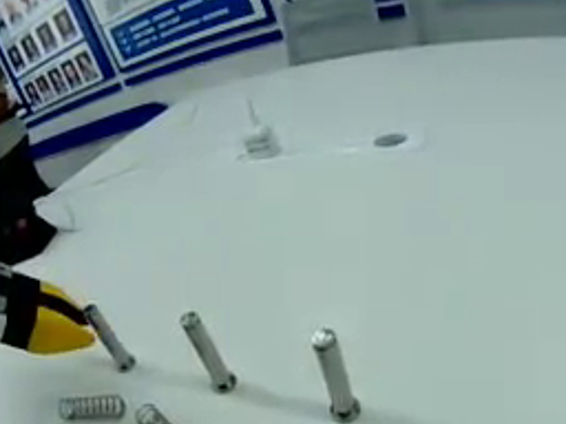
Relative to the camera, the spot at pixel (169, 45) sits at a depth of 263.3 cm.
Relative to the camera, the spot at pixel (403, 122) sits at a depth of 59.1 cm.
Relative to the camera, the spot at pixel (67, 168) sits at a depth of 365.8 cm.
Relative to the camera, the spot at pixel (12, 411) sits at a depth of 30.7 cm.
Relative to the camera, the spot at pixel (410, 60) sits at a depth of 89.9 cm.
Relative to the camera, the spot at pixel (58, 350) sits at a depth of 27.1 cm.
